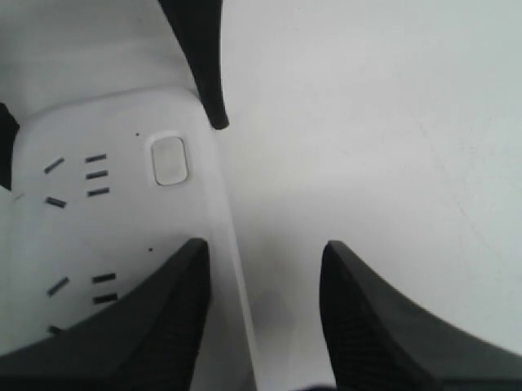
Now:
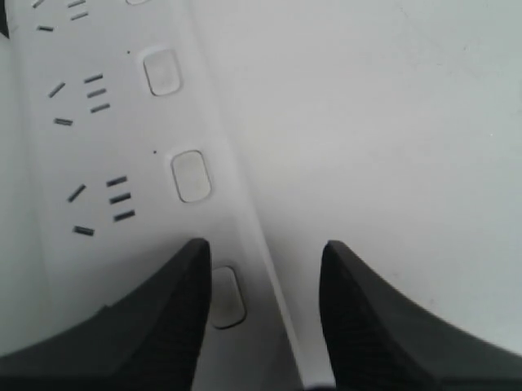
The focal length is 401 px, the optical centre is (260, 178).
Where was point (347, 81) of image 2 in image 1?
hidden
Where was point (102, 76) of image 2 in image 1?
[115, 277]
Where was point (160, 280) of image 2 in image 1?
on the gripper
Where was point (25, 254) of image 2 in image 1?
out of view
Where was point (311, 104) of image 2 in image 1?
hidden
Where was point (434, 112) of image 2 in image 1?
hidden
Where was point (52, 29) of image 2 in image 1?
[63, 205]
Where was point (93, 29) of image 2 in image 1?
[112, 213]
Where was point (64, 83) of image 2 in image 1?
[68, 280]
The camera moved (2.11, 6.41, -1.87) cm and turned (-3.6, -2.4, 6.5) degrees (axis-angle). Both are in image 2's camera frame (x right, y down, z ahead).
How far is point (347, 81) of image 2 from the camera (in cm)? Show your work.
Same point in image 1: hidden, so can't triangulate
Depth by eye ≈ 15.5 cm
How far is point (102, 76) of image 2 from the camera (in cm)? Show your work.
Same point in image 1: (115, 277)
Lens distortion: small
Corrected for the turn = (115, 277) rotated by (3.6, 2.4, -6.5) degrees = (146, 264)
Shift in y = 264 − 76 = 188 px
Pixels from centre = 264 − 178 = 86 px
Depth = (focal length × move down − pixels from centre × move ahead) / shift = (401 × 6.41 − 86 × (-1.87)) / 188 = (2570.41 − (-160.82)) / 188 = 2731.23 / 188 = 14.5 cm
